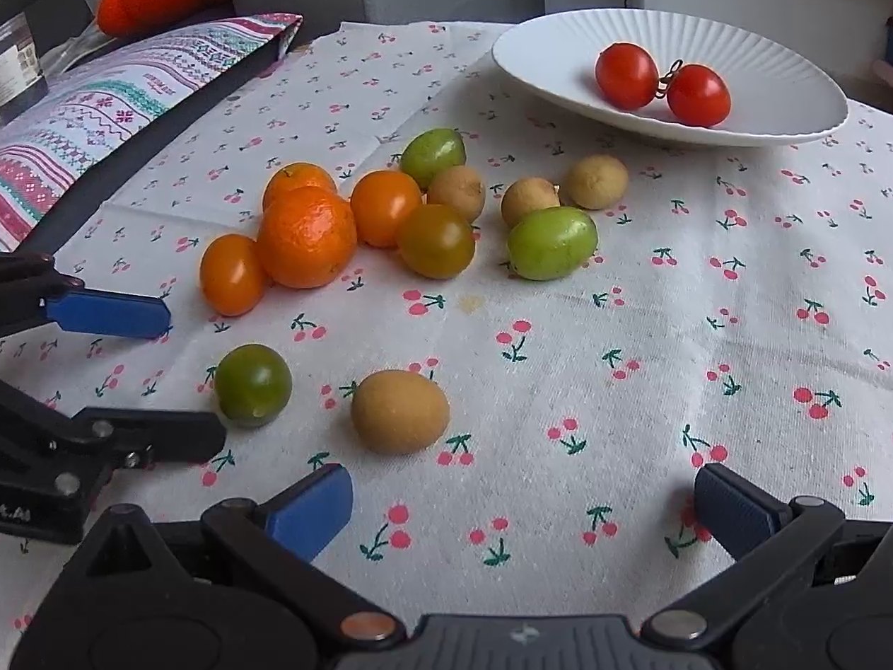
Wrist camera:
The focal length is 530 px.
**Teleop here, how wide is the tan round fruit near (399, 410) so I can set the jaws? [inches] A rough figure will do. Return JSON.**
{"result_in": 1}

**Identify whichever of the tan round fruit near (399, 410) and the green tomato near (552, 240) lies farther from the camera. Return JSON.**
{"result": "green tomato"}

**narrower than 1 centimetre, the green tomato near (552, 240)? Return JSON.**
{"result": false}

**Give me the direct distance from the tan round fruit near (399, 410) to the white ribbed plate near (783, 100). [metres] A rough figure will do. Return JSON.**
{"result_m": 0.29}

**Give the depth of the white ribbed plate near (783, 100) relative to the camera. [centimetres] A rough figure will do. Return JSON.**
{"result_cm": 27}

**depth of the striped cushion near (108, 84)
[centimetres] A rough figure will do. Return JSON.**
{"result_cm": 29}

